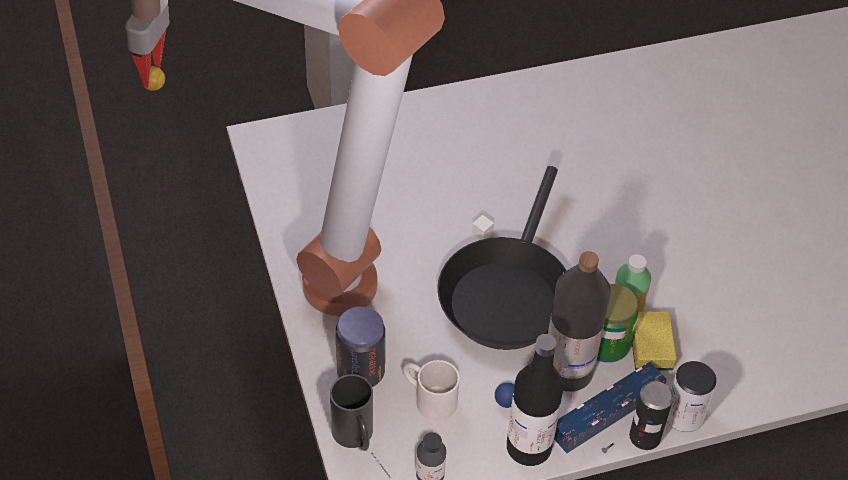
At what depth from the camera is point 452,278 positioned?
2.56 metres

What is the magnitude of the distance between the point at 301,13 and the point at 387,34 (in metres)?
0.18

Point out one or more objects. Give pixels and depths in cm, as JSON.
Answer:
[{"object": "can", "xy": [651, 415], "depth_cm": 228.9}]

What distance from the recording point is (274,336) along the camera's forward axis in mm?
3356

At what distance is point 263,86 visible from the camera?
3.87 metres

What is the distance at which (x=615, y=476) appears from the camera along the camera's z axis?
314.8cm

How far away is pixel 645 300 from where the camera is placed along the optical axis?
2.51 m

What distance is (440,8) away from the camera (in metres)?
1.98

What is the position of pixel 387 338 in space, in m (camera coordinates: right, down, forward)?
(-0.064, 0.172, 2.502)

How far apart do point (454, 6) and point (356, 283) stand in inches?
68.73

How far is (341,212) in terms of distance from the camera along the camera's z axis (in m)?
2.32

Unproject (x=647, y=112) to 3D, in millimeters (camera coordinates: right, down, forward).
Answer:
(446, -254, 2863)

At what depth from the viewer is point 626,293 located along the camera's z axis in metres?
2.42

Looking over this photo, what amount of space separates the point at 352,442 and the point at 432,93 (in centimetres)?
83.1

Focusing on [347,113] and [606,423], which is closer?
[347,113]

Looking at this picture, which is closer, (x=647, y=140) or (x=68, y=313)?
(x=647, y=140)

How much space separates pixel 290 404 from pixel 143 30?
1.15 meters

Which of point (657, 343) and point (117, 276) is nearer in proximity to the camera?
point (117, 276)
